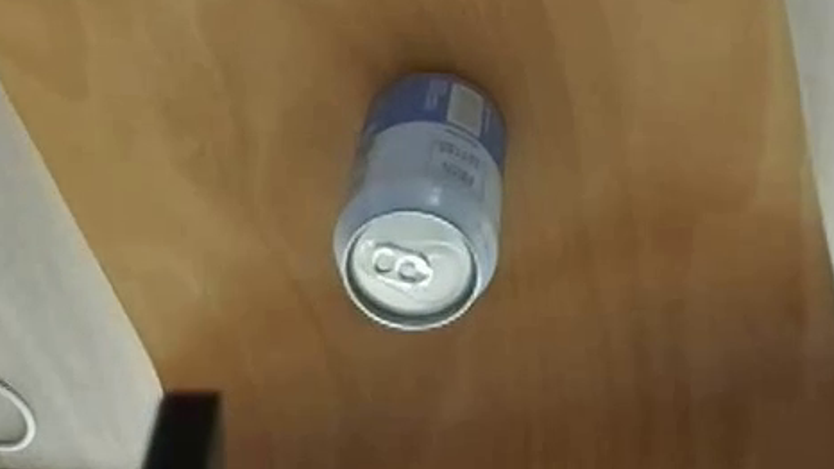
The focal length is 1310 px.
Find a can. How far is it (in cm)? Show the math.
Pixel: (425, 187)
Edges: (349, 198), (501, 206)
Size in pixels = √((501 − 349)² + (206 − 198)²) = 152 px
Physical size ≈ 6.6 cm
Depth = focal length × physical size ÷ size in pixels = 1310 × 6.6 ÷ 152 = 56.9 cm
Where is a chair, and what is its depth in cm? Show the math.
Pixel: (634, 362)
Edges: (56, 184), (789, 32)
Size in pixels = √((789 − 56)² + (184 − 32)²) = 749 px
Physical size ≈ 35.6 cm
Depth = focal length × physical size ÷ size in pixels = 1310 × 35.6 ÷ 749 = 62.3 cm
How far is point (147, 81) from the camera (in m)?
0.62
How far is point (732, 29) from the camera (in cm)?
59.0
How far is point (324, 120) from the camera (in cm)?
63.0
